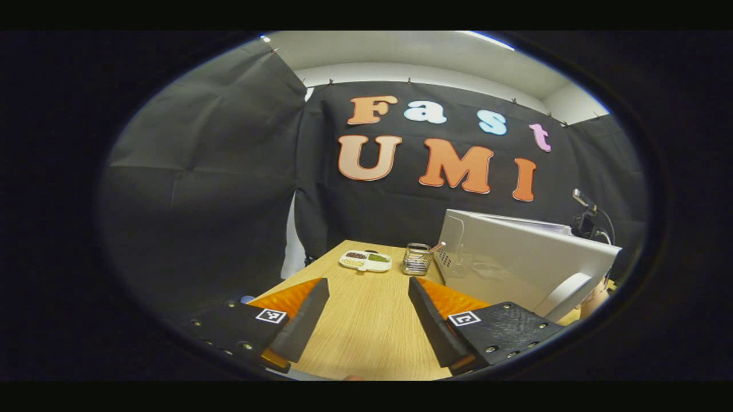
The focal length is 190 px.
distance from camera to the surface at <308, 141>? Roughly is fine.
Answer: 101 cm
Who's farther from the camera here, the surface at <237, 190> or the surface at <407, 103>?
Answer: the surface at <407, 103>
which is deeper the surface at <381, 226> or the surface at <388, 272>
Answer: the surface at <381, 226>
